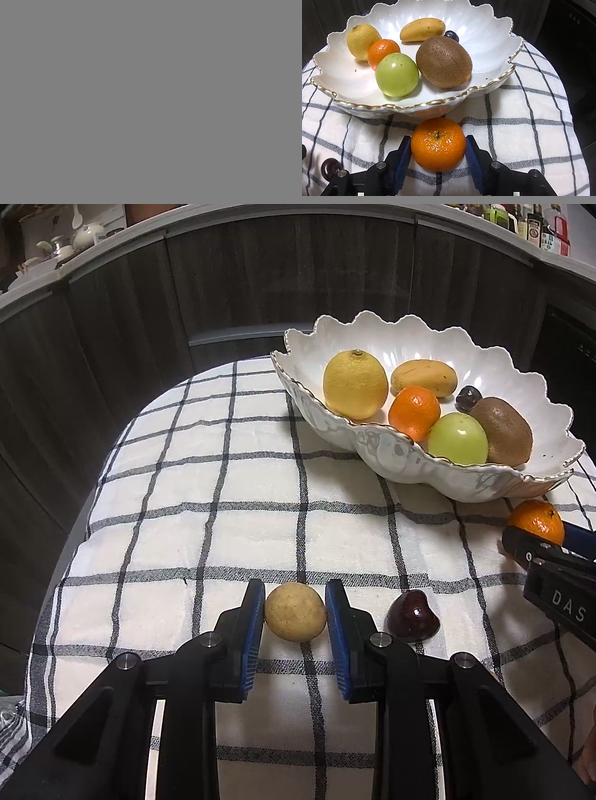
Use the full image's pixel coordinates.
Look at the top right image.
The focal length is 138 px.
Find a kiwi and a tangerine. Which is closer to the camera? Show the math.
Kiwi: pixel (443, 61), depth ≈ 12.9 cm
Tangerine: pixel (438, 144), depth ≈ 9.9 cm
Compare the depths: 9.9 < 12.9
Closer to the camera: tangerine
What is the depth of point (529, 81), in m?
0.181
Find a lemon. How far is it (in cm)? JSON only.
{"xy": [362, 44], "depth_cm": 15.8}
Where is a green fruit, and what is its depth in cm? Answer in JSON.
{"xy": [397, 75], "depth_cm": 13.1}
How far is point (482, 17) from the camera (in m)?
0.198
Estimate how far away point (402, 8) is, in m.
0.237
